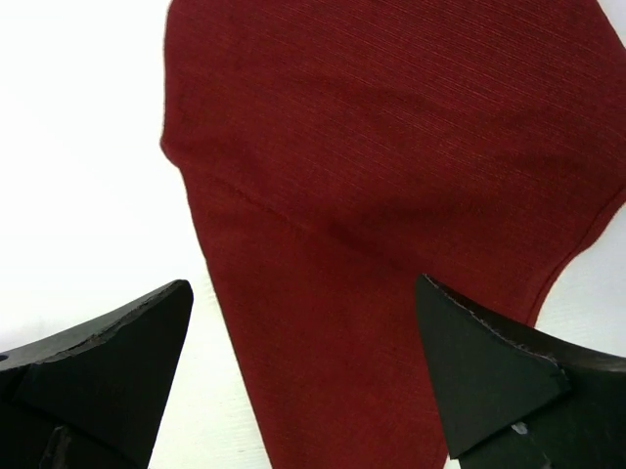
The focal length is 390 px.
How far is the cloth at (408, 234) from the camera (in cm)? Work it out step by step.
Actual size ≈ 24.2 cm
Endpoints: (198, 234), (599, 234)
Size in pixels = 599 - 198 = 401 px
Depth = focal length × actual size / size in pixels = 390 × 24.2 / 401 = 23.5 cm
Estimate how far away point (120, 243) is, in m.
0.279
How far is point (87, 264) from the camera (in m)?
0.288
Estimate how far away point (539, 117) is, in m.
0.207
